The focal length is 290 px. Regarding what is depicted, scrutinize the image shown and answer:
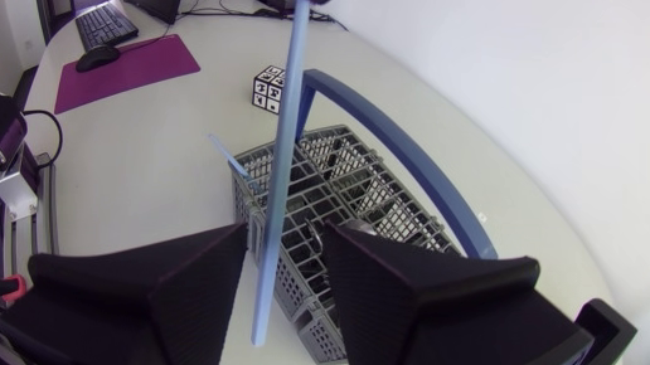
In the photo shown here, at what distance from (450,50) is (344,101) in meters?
0.62

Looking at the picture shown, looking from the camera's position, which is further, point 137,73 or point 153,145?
point 137,73

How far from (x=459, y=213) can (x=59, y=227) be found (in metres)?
0.46

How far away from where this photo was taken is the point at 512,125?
1.957ft

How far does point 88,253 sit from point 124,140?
0.692ft

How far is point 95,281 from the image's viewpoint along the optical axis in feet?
0.13

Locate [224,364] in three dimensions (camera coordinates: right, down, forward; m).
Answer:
(-0.096, 0.195, 0.244)

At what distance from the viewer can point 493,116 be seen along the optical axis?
631 millimetres

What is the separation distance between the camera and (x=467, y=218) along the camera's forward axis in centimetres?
15.5

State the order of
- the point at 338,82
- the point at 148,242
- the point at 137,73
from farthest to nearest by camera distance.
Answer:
the point at 137,73 > the point at 148,242 > the point at 338,82

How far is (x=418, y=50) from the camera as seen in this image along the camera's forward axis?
724 millimetres

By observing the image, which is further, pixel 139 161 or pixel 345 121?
pixel 345 121

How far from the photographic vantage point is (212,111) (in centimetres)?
47.9

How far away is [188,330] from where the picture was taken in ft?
0.20

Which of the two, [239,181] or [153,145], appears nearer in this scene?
[239,181]

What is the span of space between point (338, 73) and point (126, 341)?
0.69 m

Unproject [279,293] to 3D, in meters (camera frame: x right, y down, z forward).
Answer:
(-0.047, 0.124, 0.297)

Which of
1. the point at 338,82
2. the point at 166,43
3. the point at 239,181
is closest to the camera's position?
the point at 338,82

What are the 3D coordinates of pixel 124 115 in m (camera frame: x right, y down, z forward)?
(-0.367, -0.118, 0.421)

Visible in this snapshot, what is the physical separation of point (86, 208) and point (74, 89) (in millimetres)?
348

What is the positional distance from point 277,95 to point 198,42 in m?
0.37

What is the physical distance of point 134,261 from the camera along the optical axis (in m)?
0.06

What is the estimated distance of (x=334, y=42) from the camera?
795mm
